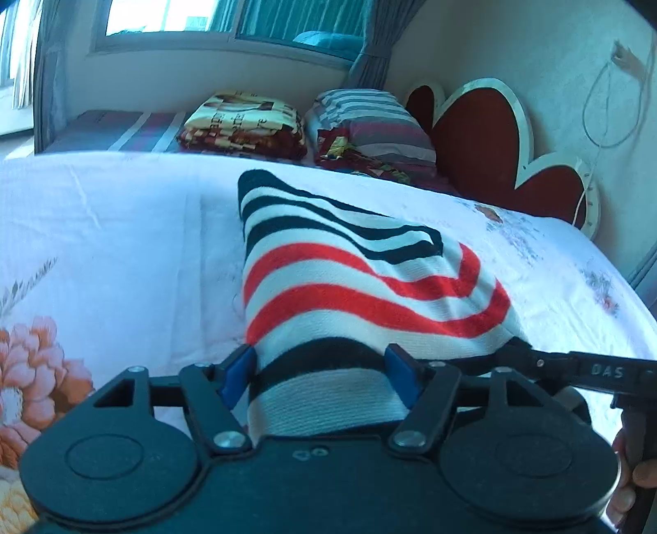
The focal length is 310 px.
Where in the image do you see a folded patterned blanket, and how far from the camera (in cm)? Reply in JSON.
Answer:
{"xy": [246, 123], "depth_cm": 103.6}

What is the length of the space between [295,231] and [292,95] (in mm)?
1720

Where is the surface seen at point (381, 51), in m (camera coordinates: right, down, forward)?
(0.363, -1.359, 1.432)

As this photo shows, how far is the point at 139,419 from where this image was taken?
0.061 meters

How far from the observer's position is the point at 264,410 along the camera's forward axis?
12.0 cm

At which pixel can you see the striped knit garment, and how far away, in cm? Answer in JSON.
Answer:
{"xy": [348, 279], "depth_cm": 17.7}

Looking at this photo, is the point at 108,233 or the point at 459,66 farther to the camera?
the point at 459,66

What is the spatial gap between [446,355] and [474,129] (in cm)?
147.4

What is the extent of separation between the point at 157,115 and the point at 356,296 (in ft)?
5.625

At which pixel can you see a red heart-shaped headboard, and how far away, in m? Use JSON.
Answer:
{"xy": [492, 139], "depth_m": 1.131}

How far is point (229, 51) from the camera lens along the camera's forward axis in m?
1.301

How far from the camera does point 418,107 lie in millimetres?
1595

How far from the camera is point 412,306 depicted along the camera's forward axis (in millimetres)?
199

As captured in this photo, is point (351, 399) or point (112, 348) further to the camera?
point (112, 348)

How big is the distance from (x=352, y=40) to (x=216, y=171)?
6.734 feet

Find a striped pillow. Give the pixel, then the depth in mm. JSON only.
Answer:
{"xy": [370, 119], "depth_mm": 1188}

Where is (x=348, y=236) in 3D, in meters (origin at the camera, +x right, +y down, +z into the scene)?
(0.022, -0.034, 0.239)

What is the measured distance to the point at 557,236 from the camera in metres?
0.560

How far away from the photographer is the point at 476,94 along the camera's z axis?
1167 millimetres

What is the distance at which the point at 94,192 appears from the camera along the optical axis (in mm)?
272

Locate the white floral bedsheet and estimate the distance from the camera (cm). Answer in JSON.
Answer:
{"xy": [114, 247], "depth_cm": 22.3}

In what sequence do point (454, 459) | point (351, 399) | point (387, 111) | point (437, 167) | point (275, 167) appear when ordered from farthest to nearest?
1. point (437, 167)
2. point (387, 111)
3. point (275, 167)
4. point (351, 399)
5. point (454, 459)
